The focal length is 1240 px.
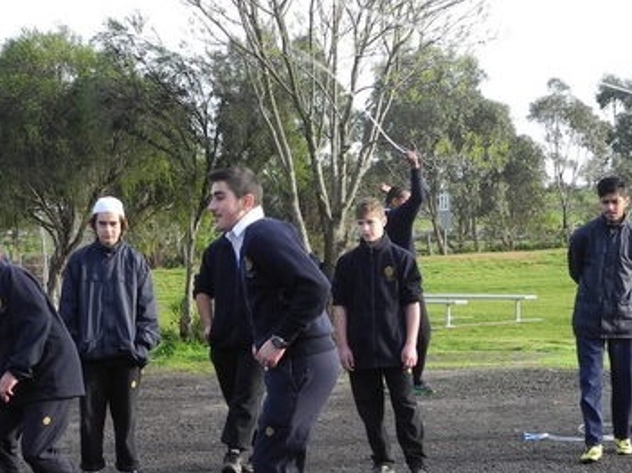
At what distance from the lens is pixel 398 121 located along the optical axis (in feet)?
194

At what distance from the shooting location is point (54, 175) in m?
24.9

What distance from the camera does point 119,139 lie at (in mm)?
23741

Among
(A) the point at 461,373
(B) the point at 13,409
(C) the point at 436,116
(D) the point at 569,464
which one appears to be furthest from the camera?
(C) the point at 436,116

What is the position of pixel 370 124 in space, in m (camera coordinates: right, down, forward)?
(0.80, -1.66, 18.57)

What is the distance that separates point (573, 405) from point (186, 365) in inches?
217

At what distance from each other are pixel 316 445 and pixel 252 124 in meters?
12.6

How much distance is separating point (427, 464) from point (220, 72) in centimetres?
1358

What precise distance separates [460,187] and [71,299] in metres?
55.0

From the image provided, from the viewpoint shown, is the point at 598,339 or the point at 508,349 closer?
the point at 598,339

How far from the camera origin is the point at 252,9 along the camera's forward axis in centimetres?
1754

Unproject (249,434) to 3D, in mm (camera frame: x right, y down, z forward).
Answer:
(-462, 1372, 8617)

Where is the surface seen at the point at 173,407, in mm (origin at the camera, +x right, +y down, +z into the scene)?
(-1381, 1662, 12030)

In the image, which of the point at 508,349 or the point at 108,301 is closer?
the point at 108,301

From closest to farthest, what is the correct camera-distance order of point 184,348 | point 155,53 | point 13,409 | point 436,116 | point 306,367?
point 306,367, point 13,409, point 184,348, point 155,53, point 436,116

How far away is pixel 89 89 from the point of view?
77.0ft

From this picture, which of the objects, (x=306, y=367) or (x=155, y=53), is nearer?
(x=306, y=367)

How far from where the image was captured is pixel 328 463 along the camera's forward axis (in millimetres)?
9056

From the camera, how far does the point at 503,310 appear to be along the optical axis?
1197 inches

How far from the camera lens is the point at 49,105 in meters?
24.6

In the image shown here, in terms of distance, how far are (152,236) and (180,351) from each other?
9040 millimetres

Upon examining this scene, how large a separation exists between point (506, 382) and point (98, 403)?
22.1 ft

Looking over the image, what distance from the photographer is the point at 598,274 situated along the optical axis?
30.8 feet
